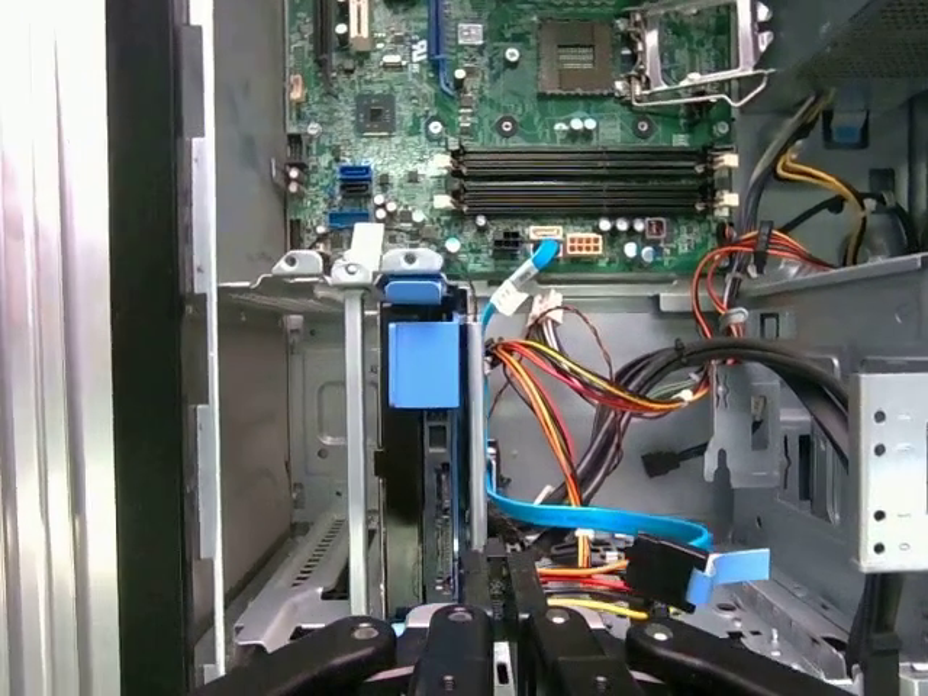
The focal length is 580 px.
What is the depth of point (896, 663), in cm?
17.0
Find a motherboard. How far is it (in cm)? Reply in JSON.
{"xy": [471, 126], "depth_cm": 31.7}
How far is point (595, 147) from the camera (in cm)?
31.3
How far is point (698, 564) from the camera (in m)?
0.128
